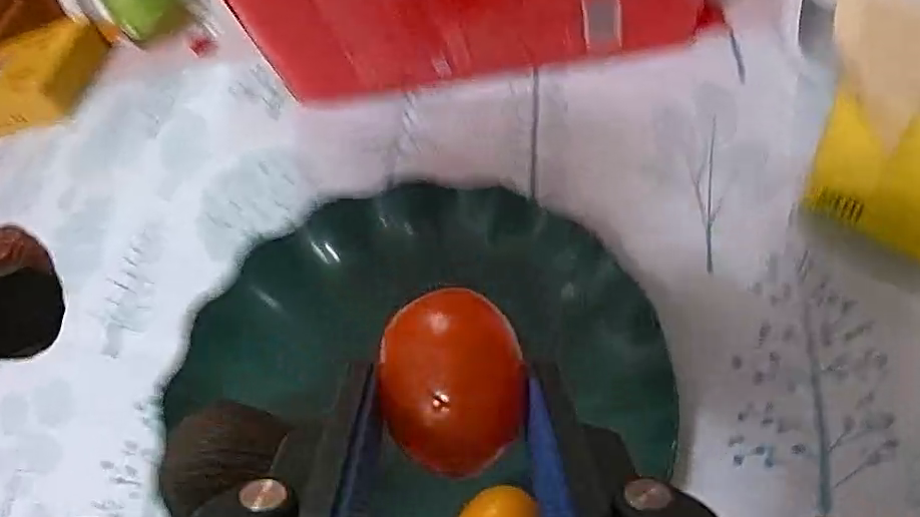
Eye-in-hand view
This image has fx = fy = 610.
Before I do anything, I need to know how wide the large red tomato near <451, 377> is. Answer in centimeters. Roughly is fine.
3 cm
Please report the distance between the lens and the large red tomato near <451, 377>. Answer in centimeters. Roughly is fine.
11 cm
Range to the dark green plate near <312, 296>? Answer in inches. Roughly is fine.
12 in
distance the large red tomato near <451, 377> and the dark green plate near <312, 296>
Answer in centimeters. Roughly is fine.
21 cm
